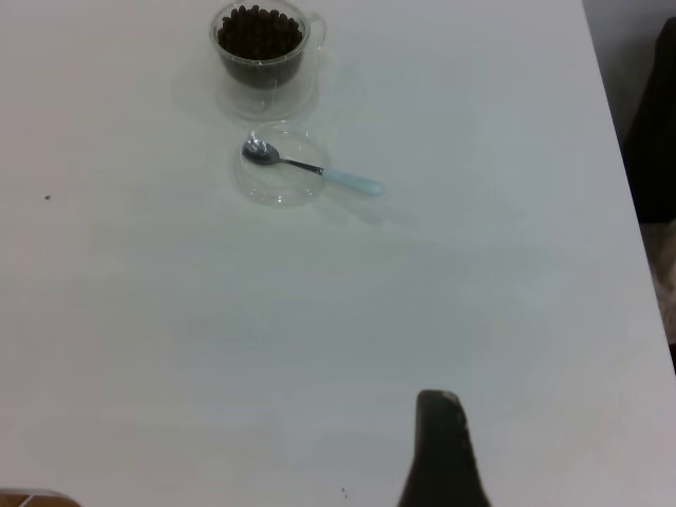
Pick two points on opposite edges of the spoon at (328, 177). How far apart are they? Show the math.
Physical size ≈ 13.0 cm
Endpoints: (243, 146), (378, 195)
Size in pixels = sqrt((378 - 243)^2 + (195 - 146)^2) = 144 px
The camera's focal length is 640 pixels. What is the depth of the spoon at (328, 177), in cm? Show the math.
Distance from the camera = focal length * physical size / size in pixels = 640 * 13.0 / 144 = 57.8 cm
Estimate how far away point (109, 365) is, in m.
0.478
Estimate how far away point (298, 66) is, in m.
0.582
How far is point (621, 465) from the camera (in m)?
0.454
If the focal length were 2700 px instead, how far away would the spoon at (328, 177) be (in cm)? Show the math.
Distance from the camera = focal length * physical size / size in pixels = 2700 * 13.0 / 144 = 243.8 cm
